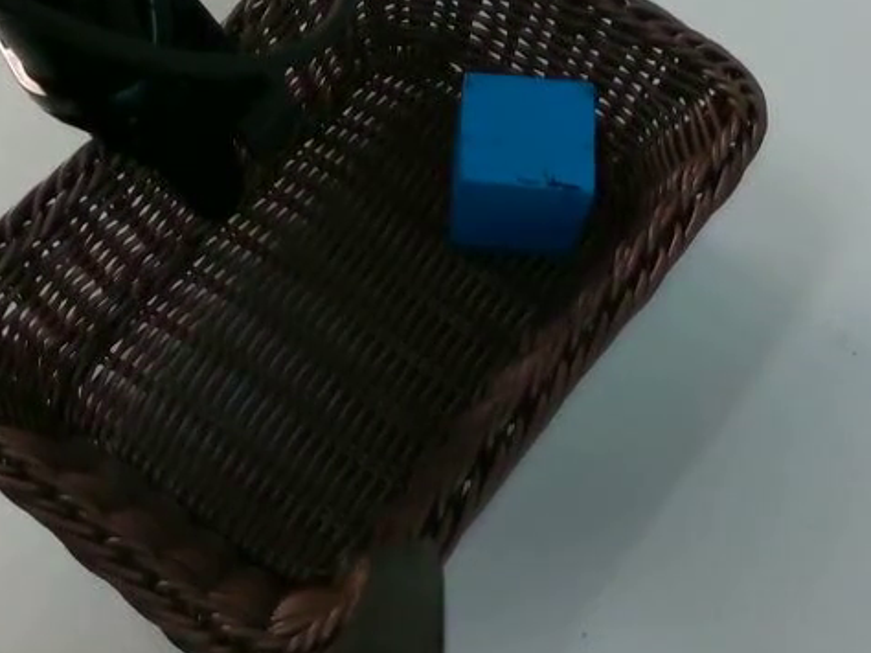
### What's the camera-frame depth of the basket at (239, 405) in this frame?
~42.9 centimetres

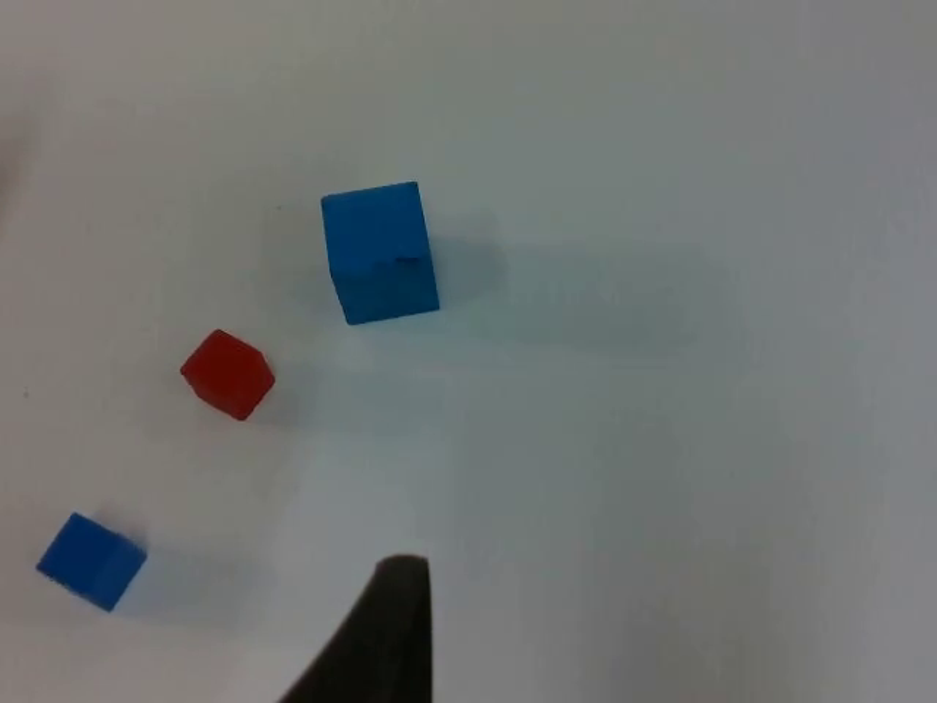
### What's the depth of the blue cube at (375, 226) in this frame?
~43.2 centimetres

